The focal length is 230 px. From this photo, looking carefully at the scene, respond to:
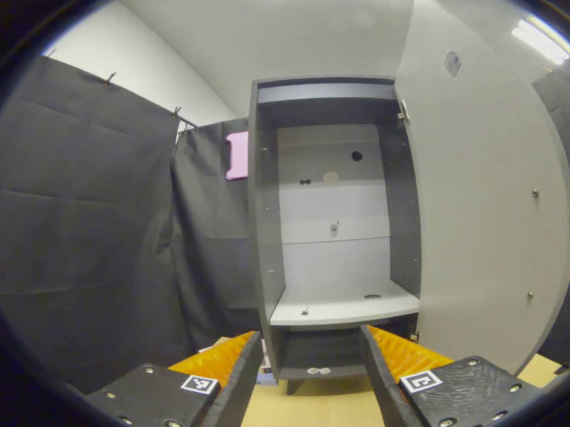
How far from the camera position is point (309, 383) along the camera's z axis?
0.54 m

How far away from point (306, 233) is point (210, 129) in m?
1.14

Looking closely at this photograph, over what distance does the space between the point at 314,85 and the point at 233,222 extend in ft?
2.92

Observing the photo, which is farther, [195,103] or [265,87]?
[195,103]

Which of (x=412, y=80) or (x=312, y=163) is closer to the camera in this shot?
(x=412, y=80)

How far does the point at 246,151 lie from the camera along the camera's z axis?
1330 mm

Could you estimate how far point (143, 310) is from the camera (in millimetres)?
877

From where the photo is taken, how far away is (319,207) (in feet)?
2.56

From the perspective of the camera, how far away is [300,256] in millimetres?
776

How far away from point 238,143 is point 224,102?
2.35 meters

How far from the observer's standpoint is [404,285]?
0.58 metres

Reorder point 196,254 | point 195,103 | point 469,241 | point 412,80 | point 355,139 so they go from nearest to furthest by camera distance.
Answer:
point 469,241 < point 412,80 < point 355,139 < point 196,254 < point 195,103

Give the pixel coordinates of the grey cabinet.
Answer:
[265,238]

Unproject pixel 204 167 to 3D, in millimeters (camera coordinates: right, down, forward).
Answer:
(-509, -323, 1325)

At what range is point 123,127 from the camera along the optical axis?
932mm

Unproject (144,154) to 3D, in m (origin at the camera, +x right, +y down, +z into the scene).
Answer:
(-0.841, -0.393, 1.108)

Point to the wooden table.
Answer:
(334,417)

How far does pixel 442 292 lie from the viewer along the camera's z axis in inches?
13.49

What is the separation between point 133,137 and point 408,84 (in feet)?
4.40
